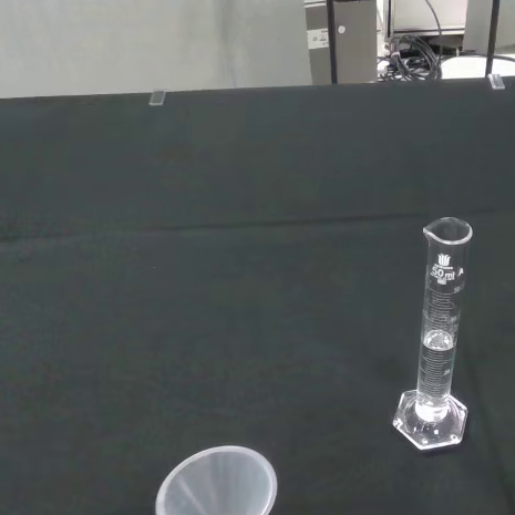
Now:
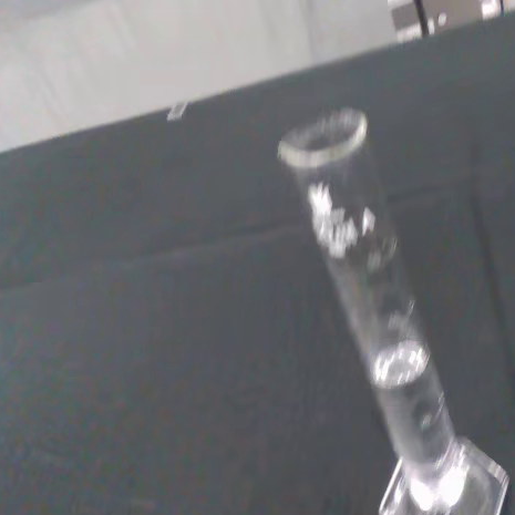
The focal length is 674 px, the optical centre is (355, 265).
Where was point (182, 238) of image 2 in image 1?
[198, 222]
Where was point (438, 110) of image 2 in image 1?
[394, 149]
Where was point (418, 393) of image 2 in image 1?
[449, 355]
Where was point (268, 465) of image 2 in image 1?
[311, 395]
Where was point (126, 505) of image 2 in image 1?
[212, 415]
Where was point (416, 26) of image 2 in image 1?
[319, 27]
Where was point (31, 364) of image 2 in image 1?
[91, 310]
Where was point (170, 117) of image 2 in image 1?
[152, 104]
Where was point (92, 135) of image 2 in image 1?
[73, 105]
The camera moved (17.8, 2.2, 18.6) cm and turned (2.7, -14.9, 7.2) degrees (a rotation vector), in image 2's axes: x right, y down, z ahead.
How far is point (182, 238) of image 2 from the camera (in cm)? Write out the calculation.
Same point in image 1: (198, 222)
Lens distortion: small
With the camera's turn undone = (198, 222) rotated by (-2.7, 14.9, -7.2) degrees = (374, 263)
Shift in x = 374 - 182 = 192 px
Pixels from centre = 374 - 355 = 19 px
Depth = (focal length · move right - pixels from centre · move ahead) / shift = (674 · 17.8 - 19 · 18.6) / 192 = (11997.2 - 353.4) / 192 = 11643.8 / 192 = 60.6 cm
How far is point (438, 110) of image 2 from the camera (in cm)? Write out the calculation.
Same point in image 1: (394, 149)
Lens distortion: small
With the camera's turn undone = (394, 149) rotated by (-2.7, 14.9, -7.2) degrees = (561, 161)
Shift in x = 561 - 438 = 123 px
Pixels from centre = 561 - 355 = 206 px
Depth = (focal length · move right - pixels from centre · move ahead) / shift = (674 · 17.8 - 206 · 18.6) / 123 = (11997.2 - 3831.6) / 123 = 8165.6 / 123 = 66.4 cm
